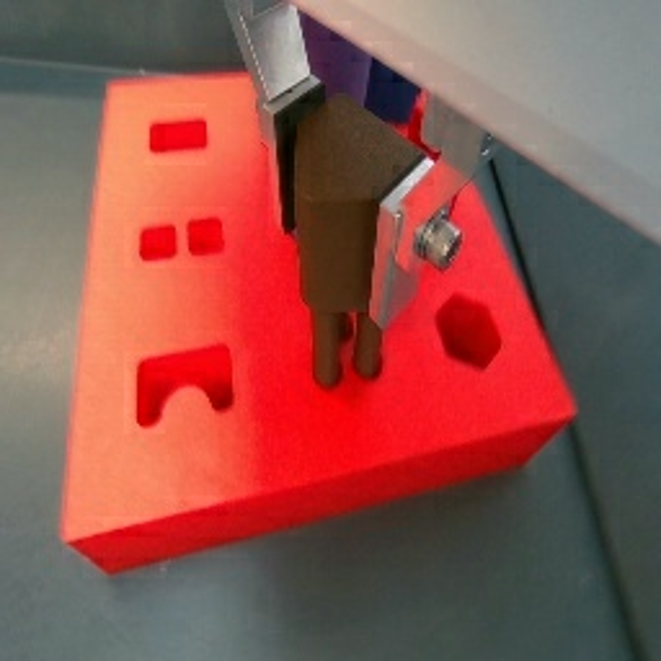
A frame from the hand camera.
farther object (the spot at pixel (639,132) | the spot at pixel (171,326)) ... the spot at pixel (171,326)
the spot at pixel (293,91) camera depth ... 13.7 cm
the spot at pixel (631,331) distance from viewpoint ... 23.1 cm
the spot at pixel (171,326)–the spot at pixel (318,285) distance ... 9.0 cm
